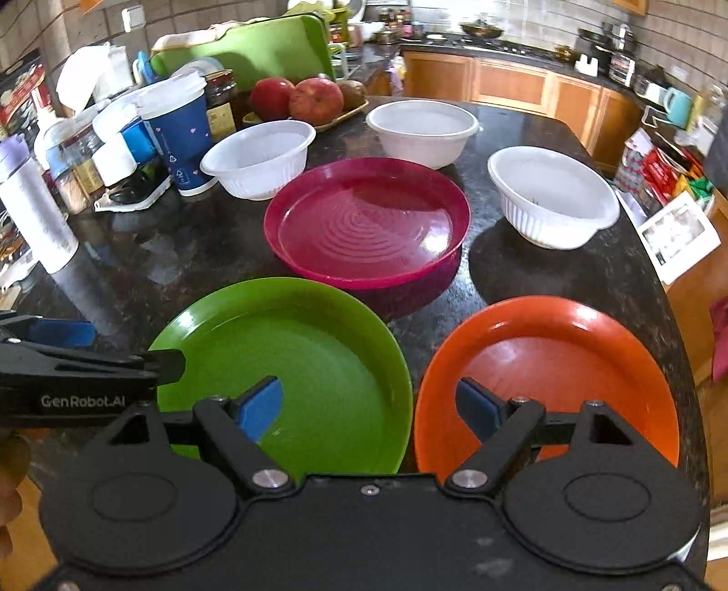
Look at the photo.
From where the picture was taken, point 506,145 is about 41.6 cm away.
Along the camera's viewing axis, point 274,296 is 22.9 cm out.
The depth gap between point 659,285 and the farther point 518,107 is 177.1 cm.
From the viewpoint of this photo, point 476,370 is 19.8 cm away.
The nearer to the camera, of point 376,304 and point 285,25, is point 376,304.
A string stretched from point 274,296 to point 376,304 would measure 7.3 cm.
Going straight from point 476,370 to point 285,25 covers 62.3 cm.
